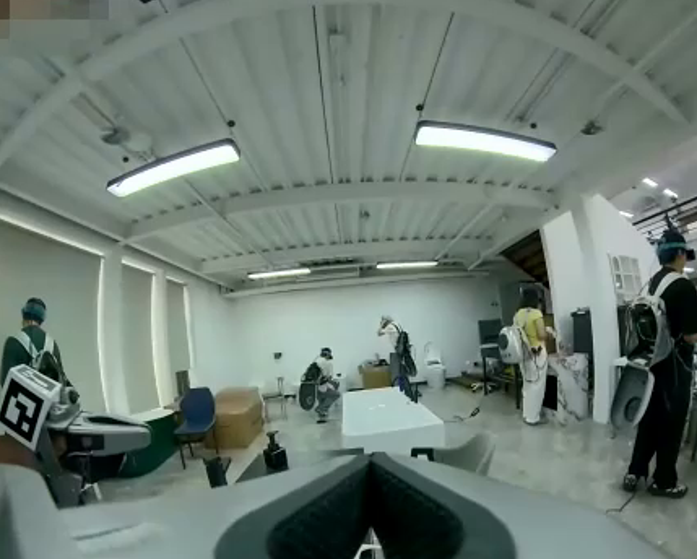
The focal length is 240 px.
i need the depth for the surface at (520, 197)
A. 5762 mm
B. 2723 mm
B
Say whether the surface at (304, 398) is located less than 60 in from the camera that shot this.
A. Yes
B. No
B
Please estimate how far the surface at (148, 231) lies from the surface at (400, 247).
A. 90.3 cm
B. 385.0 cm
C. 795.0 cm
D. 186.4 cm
B
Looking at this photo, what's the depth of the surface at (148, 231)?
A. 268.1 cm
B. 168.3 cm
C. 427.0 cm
A
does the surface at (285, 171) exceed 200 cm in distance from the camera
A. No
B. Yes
B
